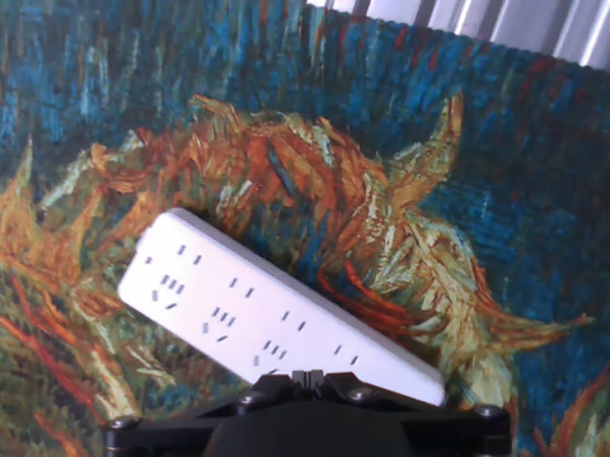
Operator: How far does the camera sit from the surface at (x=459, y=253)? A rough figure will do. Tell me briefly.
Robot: The depth is 15 inches.
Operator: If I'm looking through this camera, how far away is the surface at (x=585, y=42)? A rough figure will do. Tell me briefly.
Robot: Its depth is about 14 inches.
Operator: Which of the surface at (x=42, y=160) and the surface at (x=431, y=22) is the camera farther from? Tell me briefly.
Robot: The surface at (x=42, y=160) is further.
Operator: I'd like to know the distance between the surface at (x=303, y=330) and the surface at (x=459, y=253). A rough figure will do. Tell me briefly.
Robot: Just about 5 inches.
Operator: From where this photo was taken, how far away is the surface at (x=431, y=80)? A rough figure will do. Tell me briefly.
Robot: About 15 inches.
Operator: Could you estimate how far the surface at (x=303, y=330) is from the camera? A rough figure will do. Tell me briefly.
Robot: It's 15 inches away.
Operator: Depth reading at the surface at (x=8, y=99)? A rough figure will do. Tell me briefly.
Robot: The surface at (x=8, y=99) sits about 17 inches away.
